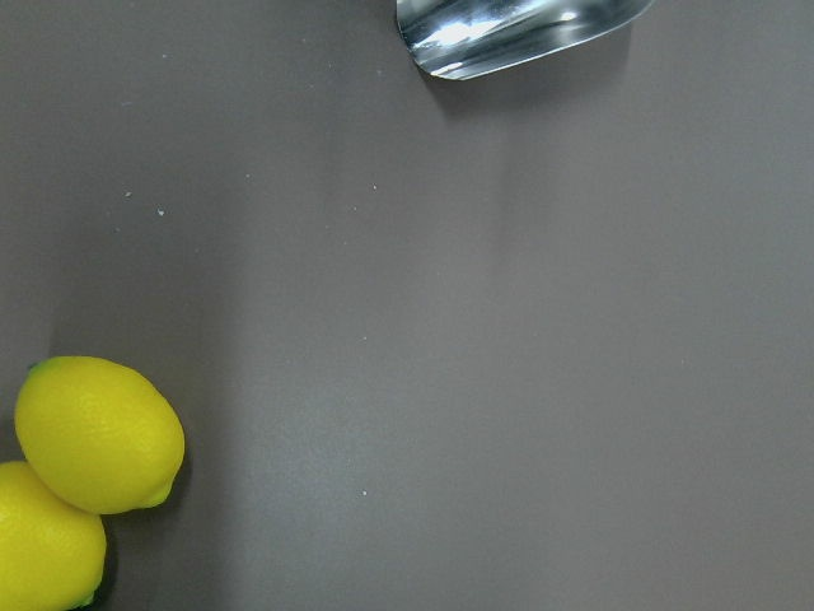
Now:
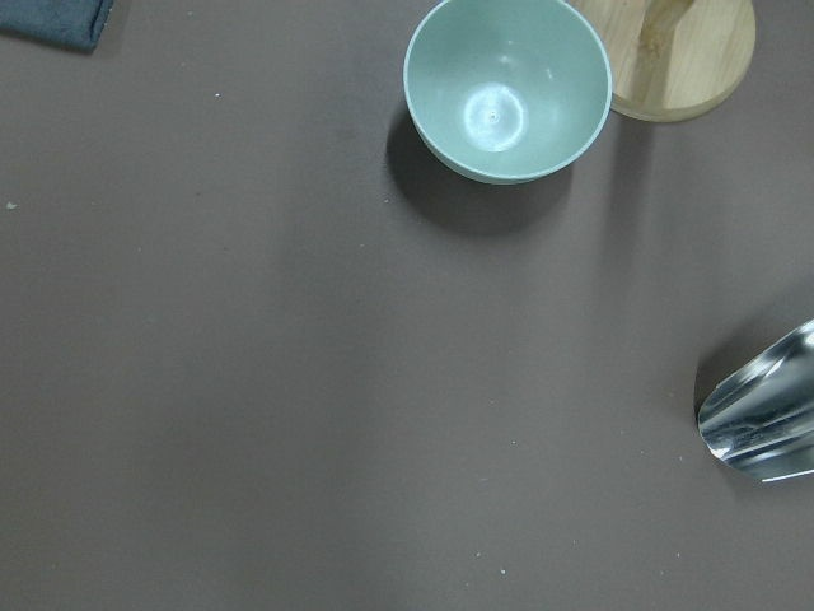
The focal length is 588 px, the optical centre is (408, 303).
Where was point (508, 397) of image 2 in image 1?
out of view
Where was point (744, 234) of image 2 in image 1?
out of view
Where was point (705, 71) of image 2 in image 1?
out of view
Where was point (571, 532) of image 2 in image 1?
[244, 162]
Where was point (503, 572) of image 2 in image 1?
[162, 211]
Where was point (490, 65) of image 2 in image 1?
out of view
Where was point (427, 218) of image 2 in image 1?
out of view
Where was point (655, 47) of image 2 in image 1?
out of view
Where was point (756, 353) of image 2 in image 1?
out of view
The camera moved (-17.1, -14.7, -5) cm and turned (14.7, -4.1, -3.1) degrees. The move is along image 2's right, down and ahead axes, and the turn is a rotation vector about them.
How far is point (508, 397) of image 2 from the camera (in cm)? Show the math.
Same point in image 1: out of view, so can't triangulate
Estimated depth ≈ 39.7 cm
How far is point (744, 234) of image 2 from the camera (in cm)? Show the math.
Same point in image 1: out of view, so can't triangulate
Estimated depth ≈ 41.9 cm
